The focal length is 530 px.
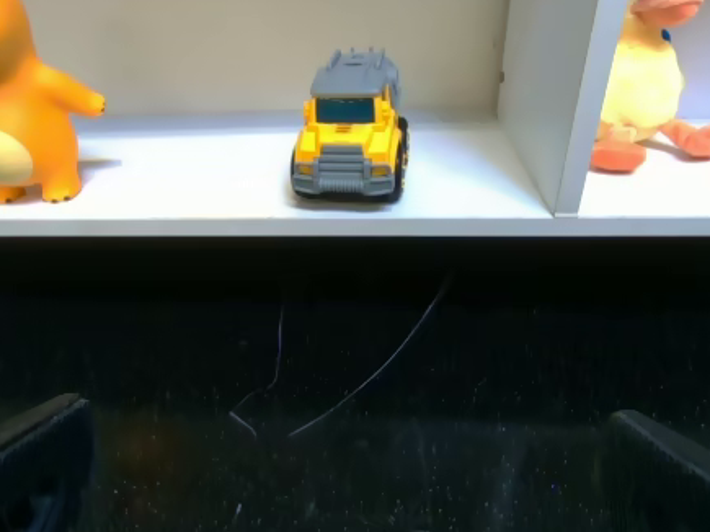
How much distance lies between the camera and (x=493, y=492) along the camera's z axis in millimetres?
255

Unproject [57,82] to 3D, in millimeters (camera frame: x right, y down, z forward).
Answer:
(-175, -108, 300)

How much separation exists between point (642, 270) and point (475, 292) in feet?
0.430

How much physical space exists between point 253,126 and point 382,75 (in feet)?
0.554

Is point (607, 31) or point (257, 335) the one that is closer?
point (607, 31)

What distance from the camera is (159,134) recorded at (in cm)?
42.5

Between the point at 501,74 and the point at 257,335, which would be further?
the point at 501,74

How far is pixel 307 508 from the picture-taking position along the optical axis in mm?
247

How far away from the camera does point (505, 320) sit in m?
0.365

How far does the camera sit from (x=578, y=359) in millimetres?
331

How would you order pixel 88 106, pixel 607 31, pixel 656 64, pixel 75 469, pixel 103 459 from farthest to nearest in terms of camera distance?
pixel 656 64, pixel 88 106, pixel 103 459, pixel 607 31, pixel 75 469

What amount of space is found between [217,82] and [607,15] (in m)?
0.314

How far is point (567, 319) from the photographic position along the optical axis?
366mm

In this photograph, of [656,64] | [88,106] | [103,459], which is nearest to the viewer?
[103,459]

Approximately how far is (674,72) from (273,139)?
0.888 ft

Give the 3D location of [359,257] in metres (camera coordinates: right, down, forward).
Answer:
(0.003, -0.007, 0.434)

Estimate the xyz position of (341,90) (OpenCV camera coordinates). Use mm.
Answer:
(-7, -93, 281)

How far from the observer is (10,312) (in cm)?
37.8

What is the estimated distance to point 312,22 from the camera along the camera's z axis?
42.0cm

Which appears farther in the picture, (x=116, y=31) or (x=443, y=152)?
(x=116, y=31)

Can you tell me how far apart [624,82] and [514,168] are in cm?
8.1

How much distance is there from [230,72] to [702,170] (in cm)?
35.1

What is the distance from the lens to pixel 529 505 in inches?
9.82
